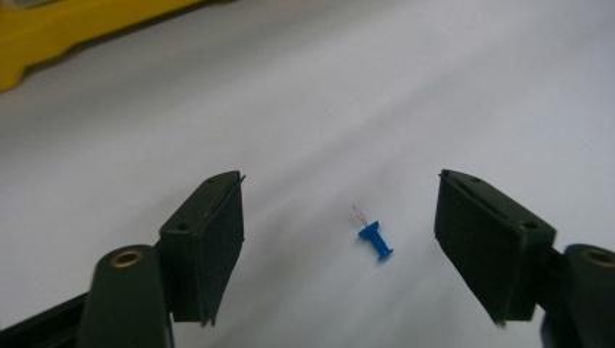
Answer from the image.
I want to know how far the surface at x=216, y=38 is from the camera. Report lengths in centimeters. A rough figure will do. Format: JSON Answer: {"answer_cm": 18}
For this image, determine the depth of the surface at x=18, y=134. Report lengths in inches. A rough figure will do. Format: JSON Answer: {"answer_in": 5}
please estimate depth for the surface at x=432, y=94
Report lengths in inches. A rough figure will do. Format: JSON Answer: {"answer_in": 6}
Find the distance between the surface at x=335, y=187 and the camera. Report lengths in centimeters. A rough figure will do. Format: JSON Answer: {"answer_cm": 13}
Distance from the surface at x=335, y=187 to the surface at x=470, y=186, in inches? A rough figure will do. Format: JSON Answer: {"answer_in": 2}
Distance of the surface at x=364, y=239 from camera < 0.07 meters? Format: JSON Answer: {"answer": false}
